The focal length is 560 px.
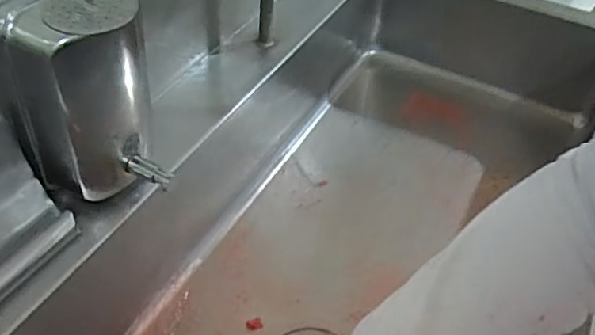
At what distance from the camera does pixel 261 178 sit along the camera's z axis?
0.880m

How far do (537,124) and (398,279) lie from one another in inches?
16.86

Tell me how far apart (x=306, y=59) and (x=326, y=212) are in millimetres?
396

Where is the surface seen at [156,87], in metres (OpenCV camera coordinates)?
(-0.165, -0.094, 0.649)

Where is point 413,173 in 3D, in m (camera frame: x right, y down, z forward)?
(0.181, 0.009, 0.892)

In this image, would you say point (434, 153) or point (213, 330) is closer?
point (213, 330)

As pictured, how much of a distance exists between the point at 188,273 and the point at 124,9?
394mm

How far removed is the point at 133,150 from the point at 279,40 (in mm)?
328

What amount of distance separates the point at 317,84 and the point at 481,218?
0.815 meters

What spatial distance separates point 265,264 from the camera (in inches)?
30.07

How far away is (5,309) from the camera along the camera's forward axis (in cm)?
49.5

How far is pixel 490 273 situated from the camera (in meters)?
0.350

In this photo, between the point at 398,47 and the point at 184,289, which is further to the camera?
the point at 398,47

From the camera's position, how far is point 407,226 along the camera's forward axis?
32.31 inches

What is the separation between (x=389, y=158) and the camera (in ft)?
3.026

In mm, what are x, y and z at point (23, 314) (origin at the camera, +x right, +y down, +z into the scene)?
(-240, 128, 502)

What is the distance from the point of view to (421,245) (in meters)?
0.795

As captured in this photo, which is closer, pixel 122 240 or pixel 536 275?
pixel 536 275

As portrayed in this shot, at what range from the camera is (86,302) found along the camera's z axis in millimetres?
673

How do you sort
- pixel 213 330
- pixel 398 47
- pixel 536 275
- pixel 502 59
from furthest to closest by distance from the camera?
pixel 398 47
pixel 502 59
pixel 213 330
pixel 536 275

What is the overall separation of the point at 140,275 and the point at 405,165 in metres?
0.437

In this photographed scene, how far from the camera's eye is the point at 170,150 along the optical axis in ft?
2.186

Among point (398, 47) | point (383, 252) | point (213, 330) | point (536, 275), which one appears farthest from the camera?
point (398, 47)
